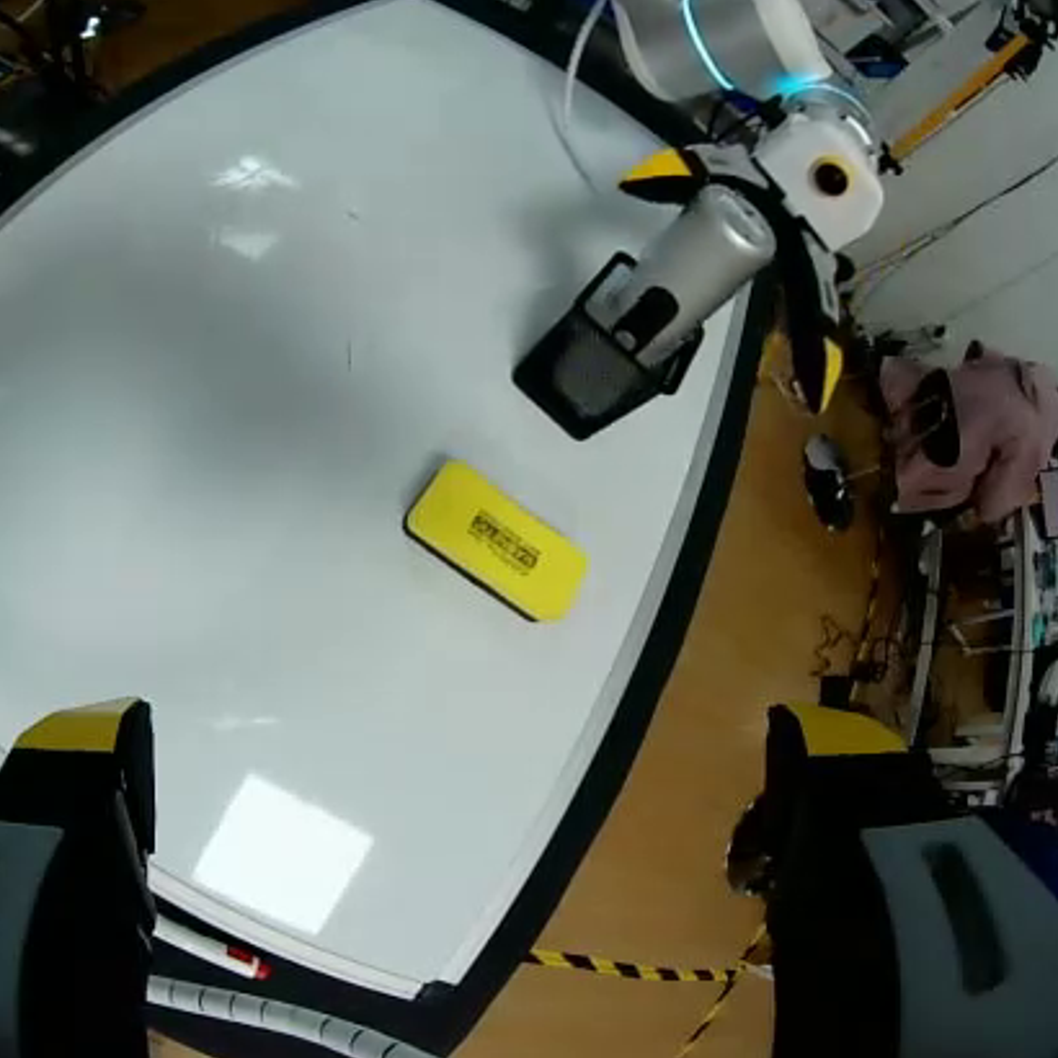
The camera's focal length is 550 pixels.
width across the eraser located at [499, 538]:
2 inches
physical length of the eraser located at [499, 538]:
5 inches
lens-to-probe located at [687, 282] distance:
10 inches
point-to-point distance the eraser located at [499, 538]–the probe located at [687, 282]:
7 inches
